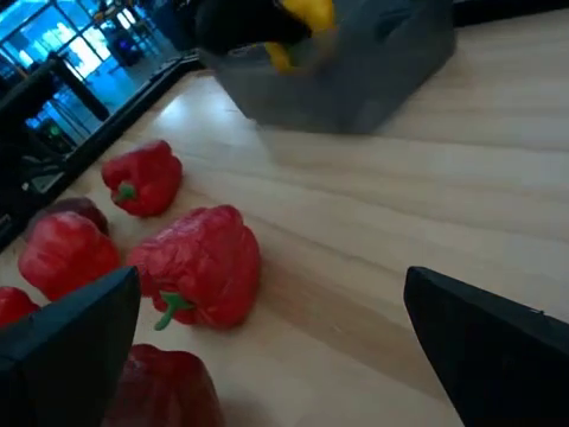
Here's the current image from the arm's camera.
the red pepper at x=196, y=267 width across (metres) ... 0.073
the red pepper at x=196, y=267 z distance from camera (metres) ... 0.204
